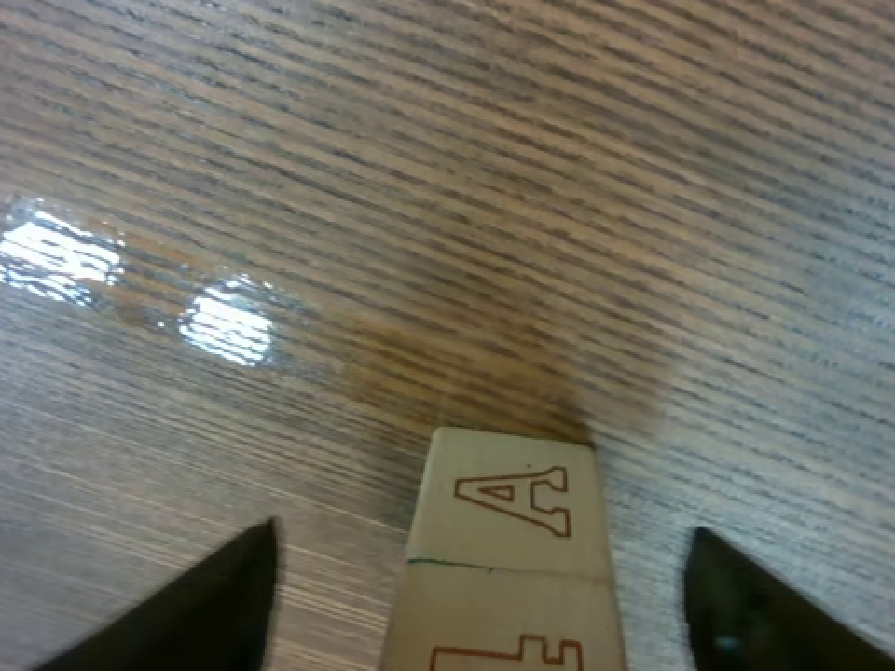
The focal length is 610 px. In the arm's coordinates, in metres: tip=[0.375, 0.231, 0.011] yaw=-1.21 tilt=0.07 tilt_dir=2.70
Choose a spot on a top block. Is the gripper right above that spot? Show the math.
Top block: at (509, 506)
Where the gripper would land: (485, 469)
Offset right in the image ≈ 0.004 m
Offset up in the image ≈ 0.009 m, ignoring height (the point only appears below the landing spot because of the viewpoint)
Image right, in the arm's axes = (cos(yaw), sin(yaw)) = (cos(-1.21), sin(-1.21)) = (0.353, -0.936)
Image up, in the arm's axes = (-sin(yaw), cos(yaw)) = (0.936, 0.353)
Move = offset right × image right + offset up × image up = 0.004 × (0.353, -0.936) + 0.009 × (0.936, 0.353) = (0.010, -0.001) m
New position = tip + move = (0.375, 0.231) + (0.010, -0.001) = (0.385, 0.230) m
Length of the move = √(0.010² + (-0.001)²) = 0.010 m
Lined up (within 0.02 m)? 0.010 < 0.02, so yes
